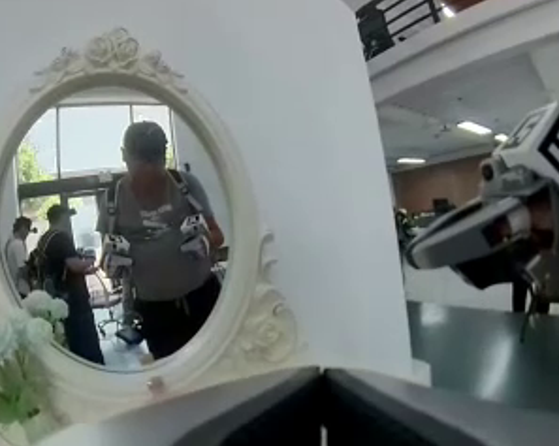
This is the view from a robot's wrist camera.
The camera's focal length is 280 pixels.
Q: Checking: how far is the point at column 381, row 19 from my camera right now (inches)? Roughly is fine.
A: About 126 inches
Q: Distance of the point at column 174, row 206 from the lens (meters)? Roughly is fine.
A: About 0.59 meters
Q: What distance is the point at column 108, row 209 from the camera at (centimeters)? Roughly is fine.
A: About 52 centimeters
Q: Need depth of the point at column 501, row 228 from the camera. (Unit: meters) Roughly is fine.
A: About 0.19 meters
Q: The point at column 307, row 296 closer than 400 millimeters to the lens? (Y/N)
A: N
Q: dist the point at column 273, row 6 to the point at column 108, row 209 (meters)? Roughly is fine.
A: About 0.79 meters
